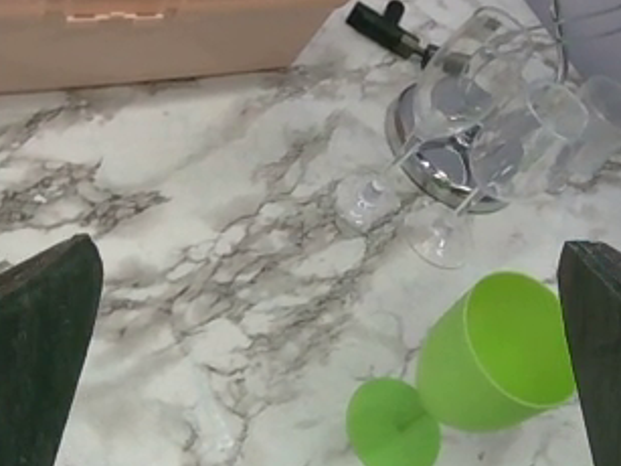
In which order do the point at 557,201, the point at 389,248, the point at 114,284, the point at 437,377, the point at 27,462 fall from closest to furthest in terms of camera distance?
the point at 27,462, the point at 437,377, the point at 114,284, the point at 389,248, the point at 557,201

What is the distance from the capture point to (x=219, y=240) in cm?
60.7

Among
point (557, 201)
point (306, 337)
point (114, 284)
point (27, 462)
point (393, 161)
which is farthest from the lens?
point (557, 201)

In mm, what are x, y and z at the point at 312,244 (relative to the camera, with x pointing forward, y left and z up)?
(638, -2, -8)

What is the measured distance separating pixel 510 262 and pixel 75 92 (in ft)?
1.31

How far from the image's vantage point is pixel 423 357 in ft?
1.63

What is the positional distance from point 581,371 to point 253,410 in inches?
17.06

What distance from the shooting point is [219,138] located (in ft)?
2.15

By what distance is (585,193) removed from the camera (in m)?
0.81

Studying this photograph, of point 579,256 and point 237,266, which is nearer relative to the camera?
point 579,256

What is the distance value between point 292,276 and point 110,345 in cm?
14.8

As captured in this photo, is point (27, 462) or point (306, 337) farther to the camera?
point (306, 337)

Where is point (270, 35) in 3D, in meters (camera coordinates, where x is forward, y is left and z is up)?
(0.651, 0.033, 0.164)

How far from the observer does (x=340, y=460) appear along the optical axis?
0.56 metres

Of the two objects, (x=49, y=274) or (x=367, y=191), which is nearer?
(x=49, y=274)

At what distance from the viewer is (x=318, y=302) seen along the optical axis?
0.61 m

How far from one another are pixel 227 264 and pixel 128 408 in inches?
5.11

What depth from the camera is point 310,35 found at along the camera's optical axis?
678mm

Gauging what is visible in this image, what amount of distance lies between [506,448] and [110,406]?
0.30m

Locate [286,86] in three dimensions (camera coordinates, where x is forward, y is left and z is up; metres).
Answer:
(0.717, 0.022, 0.134)

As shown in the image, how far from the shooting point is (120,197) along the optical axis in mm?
592

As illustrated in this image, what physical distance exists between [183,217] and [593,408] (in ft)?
1.63

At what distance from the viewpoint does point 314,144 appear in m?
0.69
